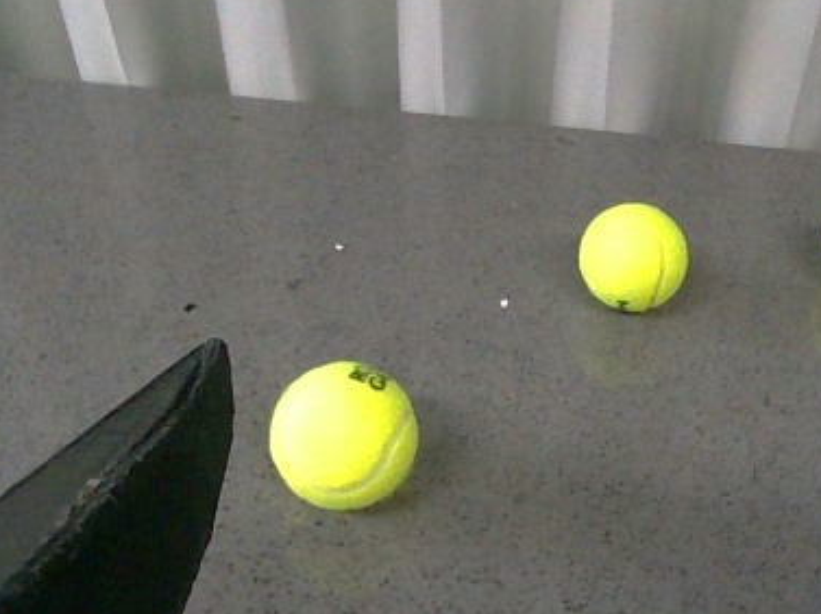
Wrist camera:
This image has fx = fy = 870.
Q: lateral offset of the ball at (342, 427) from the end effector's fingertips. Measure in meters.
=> 0.076m left
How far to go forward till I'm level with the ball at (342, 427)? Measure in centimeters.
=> 19.8cm
